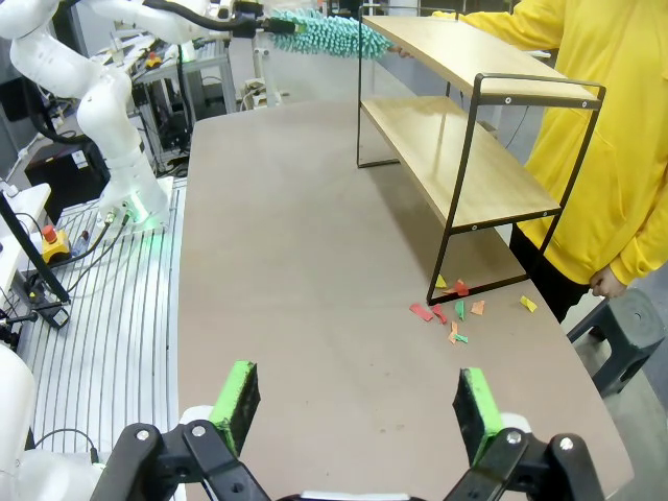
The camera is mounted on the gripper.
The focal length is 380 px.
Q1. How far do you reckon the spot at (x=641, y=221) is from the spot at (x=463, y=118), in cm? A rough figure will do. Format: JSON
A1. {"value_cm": 41}

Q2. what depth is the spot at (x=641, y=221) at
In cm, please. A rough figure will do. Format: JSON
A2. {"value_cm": 54}

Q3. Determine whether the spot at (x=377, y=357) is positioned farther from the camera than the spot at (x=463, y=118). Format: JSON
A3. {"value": false}

